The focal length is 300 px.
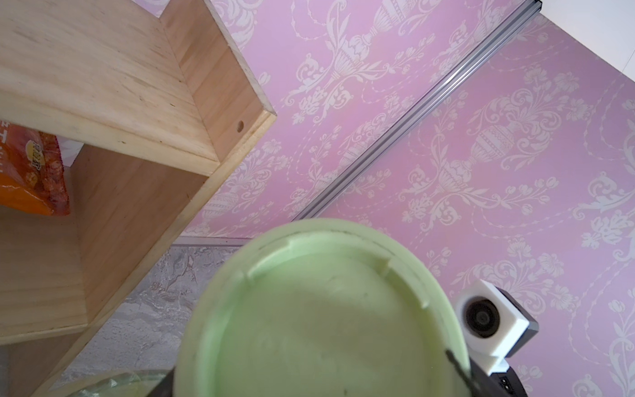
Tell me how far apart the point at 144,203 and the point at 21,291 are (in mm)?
131

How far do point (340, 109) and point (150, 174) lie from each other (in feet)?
1.66

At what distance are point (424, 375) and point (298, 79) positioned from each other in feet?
1.85

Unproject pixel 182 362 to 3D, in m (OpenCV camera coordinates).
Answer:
(-0.034, 0.039, 0.079)

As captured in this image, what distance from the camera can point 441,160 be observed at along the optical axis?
817mm

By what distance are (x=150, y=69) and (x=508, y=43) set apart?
85.7 centimetres

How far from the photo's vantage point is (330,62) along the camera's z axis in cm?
58.4

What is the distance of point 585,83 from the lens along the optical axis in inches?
26.23

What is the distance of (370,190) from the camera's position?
0.92 meters

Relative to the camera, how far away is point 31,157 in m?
0.32

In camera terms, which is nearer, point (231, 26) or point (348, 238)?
point (348, 238)

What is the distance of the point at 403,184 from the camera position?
866 mm

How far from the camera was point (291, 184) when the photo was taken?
84.4 centimetres

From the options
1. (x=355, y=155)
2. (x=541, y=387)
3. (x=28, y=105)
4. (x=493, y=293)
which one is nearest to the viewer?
(x=28, y=105)

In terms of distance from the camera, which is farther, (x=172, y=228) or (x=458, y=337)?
(x=172, y=228)

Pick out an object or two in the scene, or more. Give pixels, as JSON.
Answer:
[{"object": "pale-green lid", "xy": [319, 354]}]

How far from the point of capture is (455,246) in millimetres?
771

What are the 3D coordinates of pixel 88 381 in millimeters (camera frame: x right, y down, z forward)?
(-165, 124, 226)
